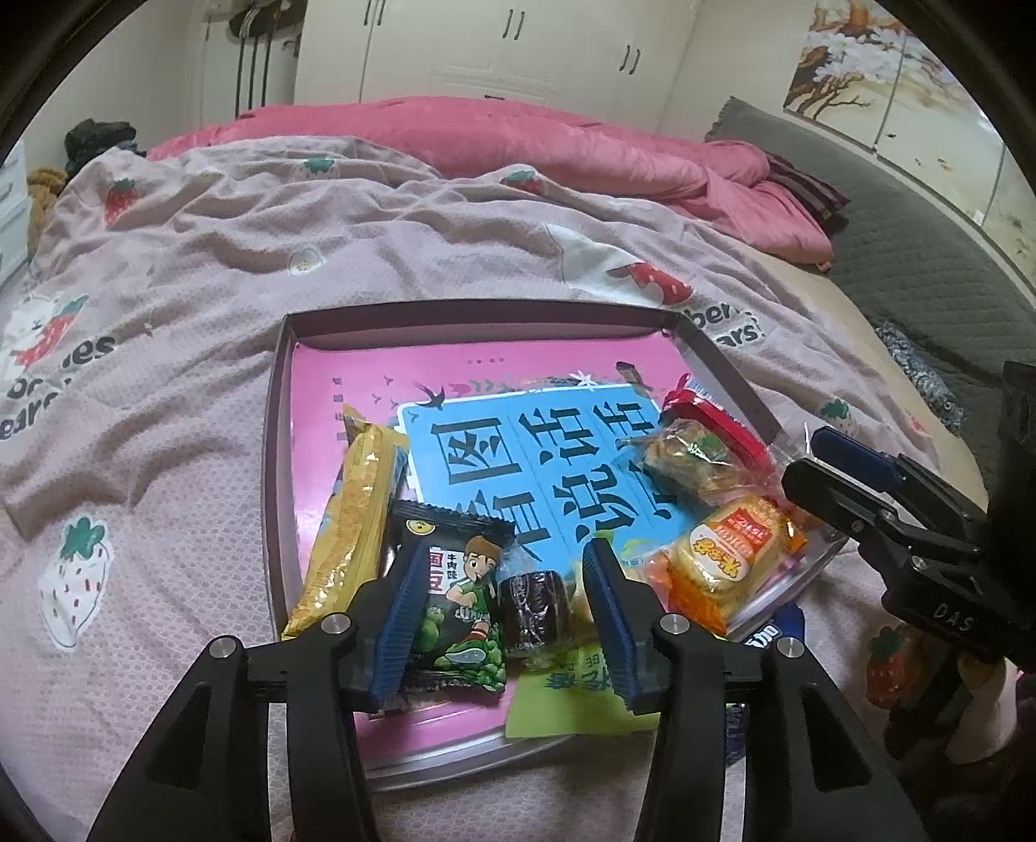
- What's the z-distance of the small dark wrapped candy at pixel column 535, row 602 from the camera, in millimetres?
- About 131 mm.
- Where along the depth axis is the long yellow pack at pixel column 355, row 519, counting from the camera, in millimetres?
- About 135 mm.
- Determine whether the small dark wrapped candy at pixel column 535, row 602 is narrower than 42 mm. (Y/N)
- Y.
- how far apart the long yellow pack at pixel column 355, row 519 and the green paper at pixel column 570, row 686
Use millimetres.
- About 97 mm.
